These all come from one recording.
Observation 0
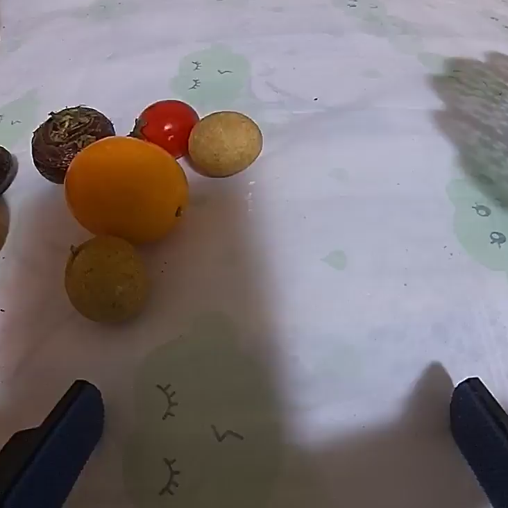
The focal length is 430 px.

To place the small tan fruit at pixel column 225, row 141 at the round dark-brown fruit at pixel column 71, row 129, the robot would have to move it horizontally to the left in the image.
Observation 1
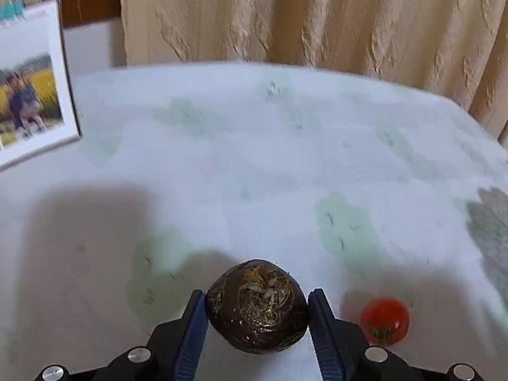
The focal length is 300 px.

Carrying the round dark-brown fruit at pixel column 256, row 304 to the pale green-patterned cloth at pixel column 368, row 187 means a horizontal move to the right in the frame.
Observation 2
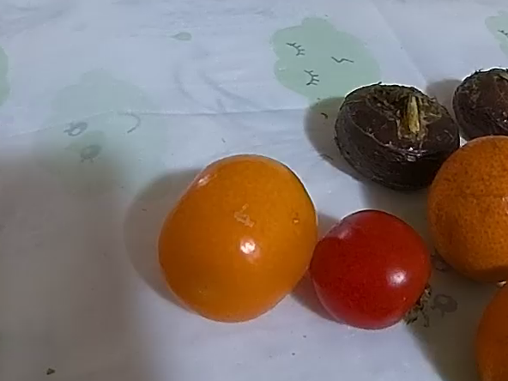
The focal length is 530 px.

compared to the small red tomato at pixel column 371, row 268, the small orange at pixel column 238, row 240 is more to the left in this shot.
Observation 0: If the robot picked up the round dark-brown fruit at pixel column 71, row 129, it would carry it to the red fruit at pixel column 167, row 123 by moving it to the right in the frame.
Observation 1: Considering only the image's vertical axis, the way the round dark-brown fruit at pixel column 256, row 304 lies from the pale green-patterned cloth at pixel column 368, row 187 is down.
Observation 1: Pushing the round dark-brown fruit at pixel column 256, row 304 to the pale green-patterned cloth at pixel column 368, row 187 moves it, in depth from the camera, farther
